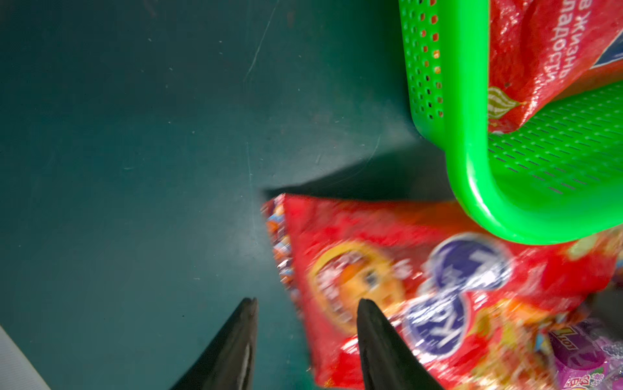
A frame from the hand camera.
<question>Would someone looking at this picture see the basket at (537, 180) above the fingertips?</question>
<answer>Yes.</answer>
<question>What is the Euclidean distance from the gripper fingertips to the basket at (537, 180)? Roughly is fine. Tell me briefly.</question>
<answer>The gap is 15 cm.</answer>
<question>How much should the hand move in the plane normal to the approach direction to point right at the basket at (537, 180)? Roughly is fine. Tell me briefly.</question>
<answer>You'd move 13 cm right and 4 cm up.</answer>
